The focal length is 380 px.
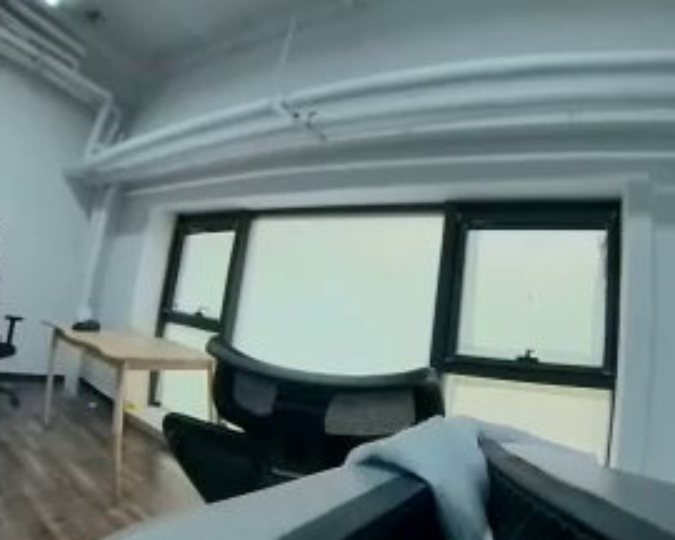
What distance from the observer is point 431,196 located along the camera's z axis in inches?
78.22

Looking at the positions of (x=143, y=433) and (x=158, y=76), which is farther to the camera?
(x=158, y=76)

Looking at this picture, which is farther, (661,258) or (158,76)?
(158,76)

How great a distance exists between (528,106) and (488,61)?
0.875 feet

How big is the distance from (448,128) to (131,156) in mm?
2371

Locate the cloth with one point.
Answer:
[463,501]

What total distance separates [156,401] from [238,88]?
2.662 m

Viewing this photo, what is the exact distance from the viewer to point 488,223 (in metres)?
1.872

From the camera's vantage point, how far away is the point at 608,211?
59.18 inches

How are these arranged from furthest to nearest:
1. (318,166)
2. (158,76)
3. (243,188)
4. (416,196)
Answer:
(158,76) → (243,188) → (318,166) → (416,196)

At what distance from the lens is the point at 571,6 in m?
1.425

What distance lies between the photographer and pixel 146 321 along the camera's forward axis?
324.5cm

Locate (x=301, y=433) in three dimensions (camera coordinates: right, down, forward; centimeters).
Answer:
(-5.2, 20.3, 46.8)

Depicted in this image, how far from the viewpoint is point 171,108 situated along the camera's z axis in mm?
3313

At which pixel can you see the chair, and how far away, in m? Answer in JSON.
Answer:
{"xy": [288, 421], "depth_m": 0.466}

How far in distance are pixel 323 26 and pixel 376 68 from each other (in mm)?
733

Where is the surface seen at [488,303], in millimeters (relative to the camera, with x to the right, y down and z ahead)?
(773, 183, 1845)

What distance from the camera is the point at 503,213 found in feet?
5.985

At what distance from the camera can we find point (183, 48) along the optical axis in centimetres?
336.9
